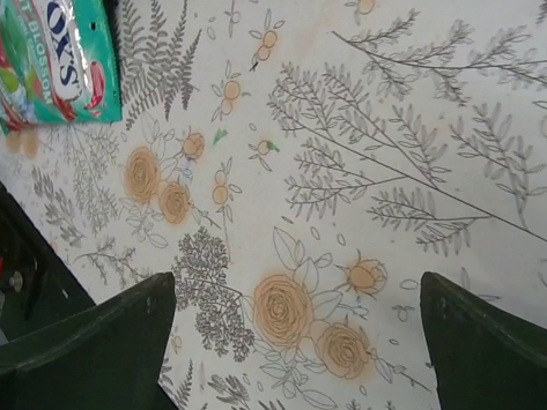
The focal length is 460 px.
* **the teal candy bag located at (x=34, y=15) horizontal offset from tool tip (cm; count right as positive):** -19.7
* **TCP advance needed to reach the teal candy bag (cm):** 25.1
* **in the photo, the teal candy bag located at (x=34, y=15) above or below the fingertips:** above
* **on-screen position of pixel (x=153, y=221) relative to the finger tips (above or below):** above
